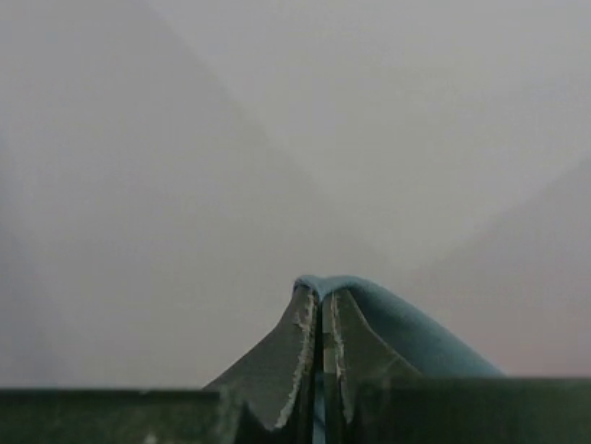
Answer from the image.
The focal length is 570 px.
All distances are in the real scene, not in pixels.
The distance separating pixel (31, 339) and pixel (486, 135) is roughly 27 inches.
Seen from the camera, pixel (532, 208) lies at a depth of 33 inches.
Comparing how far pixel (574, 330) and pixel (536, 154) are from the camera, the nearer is pixel (536, 154).
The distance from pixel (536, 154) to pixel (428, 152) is 7 inches.
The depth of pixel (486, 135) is 30 inches.
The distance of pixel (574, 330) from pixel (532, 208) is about 11 inches.
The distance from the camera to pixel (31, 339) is 31 inches.
